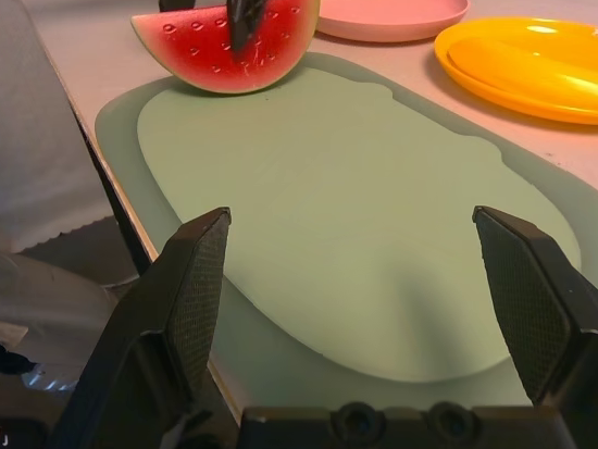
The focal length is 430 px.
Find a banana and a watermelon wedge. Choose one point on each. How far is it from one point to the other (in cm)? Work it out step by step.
Banana: at (505, 66), depth ≈ 30.4 cm
Watermelon wedge: at (188, 41), depth ≈ 28.5 cm
Difference in the image plane ≈ 22.0 cm
Depth difference = 30.4 - 28.5 = 1.9 cm
Straight-line distance = √(difference in the image plane² + depth difference²) = √(22.0² + 1.9²) = 22.1 cm
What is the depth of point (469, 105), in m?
0.312
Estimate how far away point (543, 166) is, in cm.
25.3
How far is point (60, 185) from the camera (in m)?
1.011
